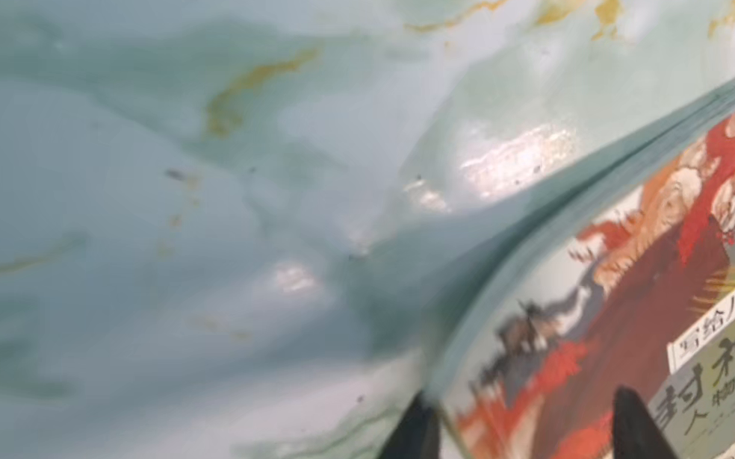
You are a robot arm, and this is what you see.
Query: Which is closer: point [243, 174], point [463, 282]? Tell me briefly.
Result: Point [243, 174] is closest.
Query: How much more remote from the camera is point [555, 291] than point [397, 92]? In cm, please. Round it. Tell me briefly.
Result: Roughly 2 cm farther from the camera.
Query: Is it more than 5 cm from the camera to point [370, 9]? (yes/no)
Result: Yes
Query: Is distance camera to point [642, 60] smaller than 20 cm? (yes/no)
Result: Yes
Query: How far does point [706, 389] lie from the point of view of this shot? In cm, please. Round it. Tell me briefly.
Result: About 13 cm from the camera.
Query: Point [397, 92] and point [706, 389]: distance? In cm, please. Round it. Tell me briefly.
Result: About 13 cm.
Query: How far apart, point to point, are point [370, 9] and point [642, 60]? In cm, please. Round it. Tell me briefly.
Result: That's roughly 5 cm.
